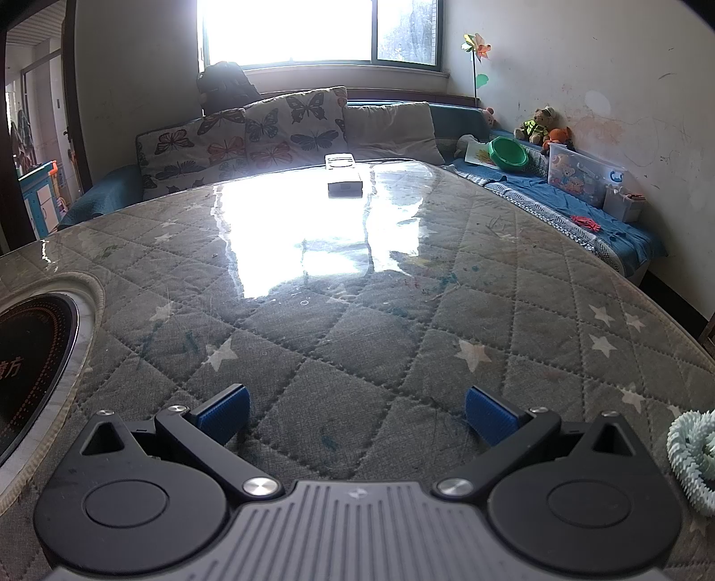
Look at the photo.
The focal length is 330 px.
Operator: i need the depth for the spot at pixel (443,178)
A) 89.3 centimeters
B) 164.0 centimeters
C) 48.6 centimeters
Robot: C
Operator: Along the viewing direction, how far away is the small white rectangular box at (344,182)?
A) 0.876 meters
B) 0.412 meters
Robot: B
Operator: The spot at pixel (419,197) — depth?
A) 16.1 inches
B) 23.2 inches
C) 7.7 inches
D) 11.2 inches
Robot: A
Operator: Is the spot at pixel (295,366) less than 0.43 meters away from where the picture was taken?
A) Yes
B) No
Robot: A
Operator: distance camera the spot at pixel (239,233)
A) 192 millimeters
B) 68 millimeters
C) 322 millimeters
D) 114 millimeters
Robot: C
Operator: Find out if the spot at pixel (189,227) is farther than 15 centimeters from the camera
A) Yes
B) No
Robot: A
